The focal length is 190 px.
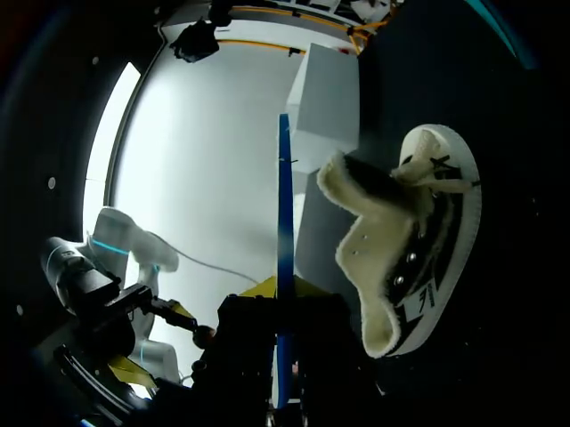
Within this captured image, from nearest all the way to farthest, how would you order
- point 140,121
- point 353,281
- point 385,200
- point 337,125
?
point 385,200, point 353,281, point 337,125, point 140,121

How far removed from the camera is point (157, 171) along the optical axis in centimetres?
139.5

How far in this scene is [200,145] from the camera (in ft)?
4.757

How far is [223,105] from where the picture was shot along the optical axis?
4.785ft

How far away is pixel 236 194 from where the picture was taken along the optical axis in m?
1.524

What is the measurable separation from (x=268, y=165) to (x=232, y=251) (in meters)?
0.787

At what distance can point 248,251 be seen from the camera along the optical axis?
1564 millimetres

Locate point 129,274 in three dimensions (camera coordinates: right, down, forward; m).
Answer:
(-1.593, 0.650, 1.341)

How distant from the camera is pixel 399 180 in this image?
0.410ft

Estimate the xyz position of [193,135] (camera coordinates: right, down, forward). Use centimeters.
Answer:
(-81.7, -66.6, 143.3)

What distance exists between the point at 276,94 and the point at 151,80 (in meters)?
1.452

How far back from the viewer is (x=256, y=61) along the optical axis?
1.476 meters

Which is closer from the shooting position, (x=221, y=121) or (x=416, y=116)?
(x=416, y=116)

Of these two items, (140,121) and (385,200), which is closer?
(385,200)

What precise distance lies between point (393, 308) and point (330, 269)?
0.311 meters

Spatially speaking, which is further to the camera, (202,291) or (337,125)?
(202,291)

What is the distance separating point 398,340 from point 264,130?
166.1 centimetres

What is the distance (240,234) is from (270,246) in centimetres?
27.9

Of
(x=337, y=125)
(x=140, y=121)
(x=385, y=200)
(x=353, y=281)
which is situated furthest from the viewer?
(x=140, y=121)

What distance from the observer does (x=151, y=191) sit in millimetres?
1396

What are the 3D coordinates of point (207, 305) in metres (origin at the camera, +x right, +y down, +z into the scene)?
(-0.745, 0.898, 1.508)

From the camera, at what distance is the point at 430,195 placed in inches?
4.46

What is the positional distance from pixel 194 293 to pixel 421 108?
1.903m
